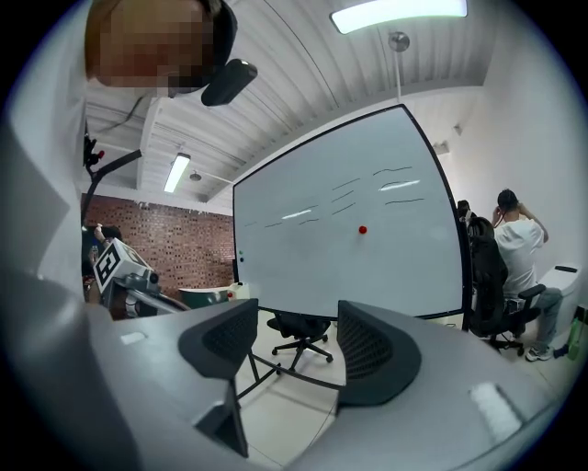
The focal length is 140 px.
(1) Locate a small red magnet and estimate the distance from the camera (m). If it isn't there, say "not visible".
Solution: <363, 231>, 0.51 m
(2) Find the big whiteboard. Give the pixel, then the depth in m. If it isn't there, say "not visible".
Solution: <312, 253>, 0.63 m
